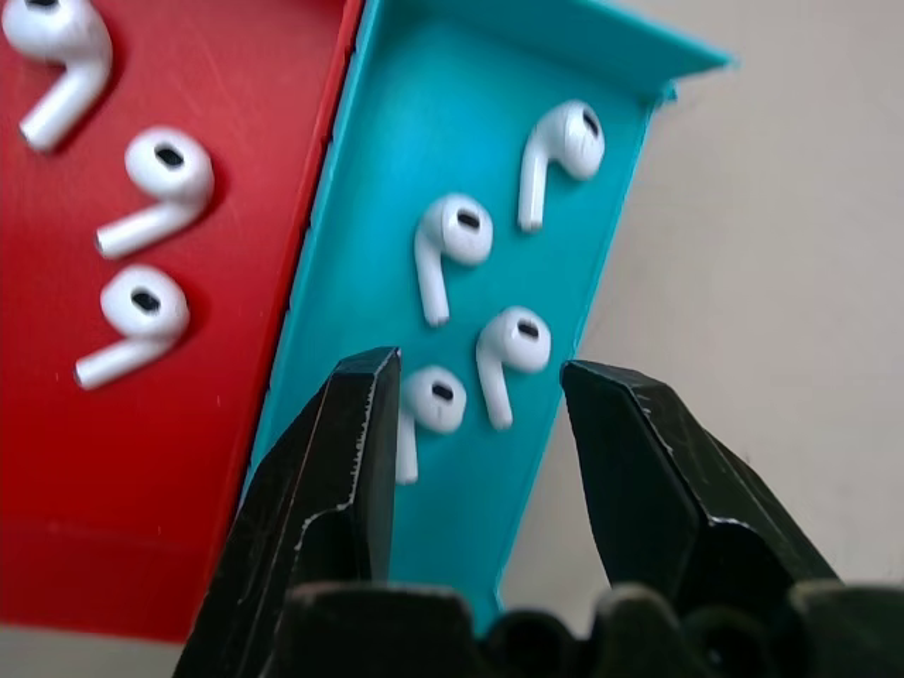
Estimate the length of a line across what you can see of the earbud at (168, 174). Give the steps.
Real span ≈ 2.6 cm
Opposite edges: (142, 248), (183, 133)
Span in the image = √((183 - 142)² + (248 - 133)²) = 122 px
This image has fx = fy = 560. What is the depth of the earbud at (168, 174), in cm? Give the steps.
Depth = focal length × real span / span in the image = 560 × 2.6 / 122 = 11.9 cm
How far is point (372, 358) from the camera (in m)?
0.110
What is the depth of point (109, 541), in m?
0.129
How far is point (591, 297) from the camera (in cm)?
14.3
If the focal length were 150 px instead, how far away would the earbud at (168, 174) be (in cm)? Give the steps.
Depth = focal length × real span / span in the image = 150 × 2.6 / 122 = 3.2 cm
